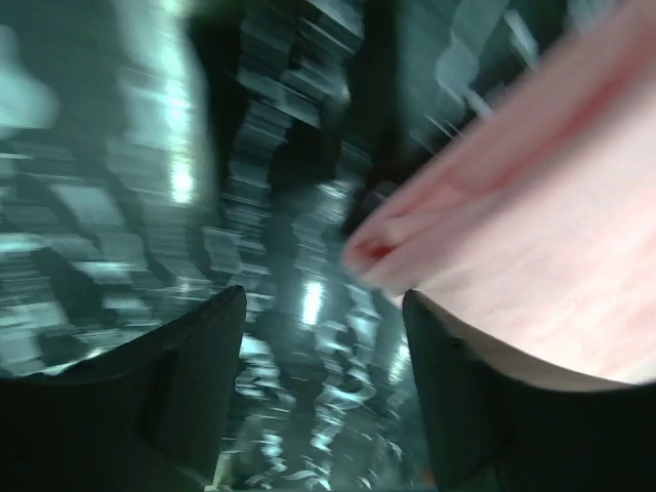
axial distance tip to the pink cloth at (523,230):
0.019 metres
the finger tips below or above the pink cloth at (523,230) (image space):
below
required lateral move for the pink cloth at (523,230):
right
